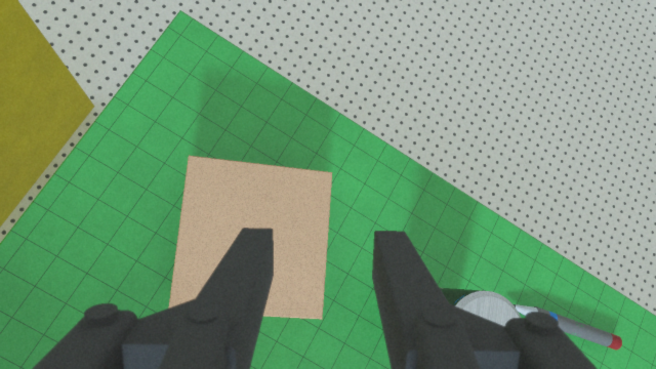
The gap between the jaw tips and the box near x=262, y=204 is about 0.288 m.
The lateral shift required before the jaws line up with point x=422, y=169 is 0.101 m to the right.
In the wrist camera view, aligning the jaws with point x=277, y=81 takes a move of 0.050 m to the left and 0.026 m up.
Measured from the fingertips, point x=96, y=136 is 0.384 m away.
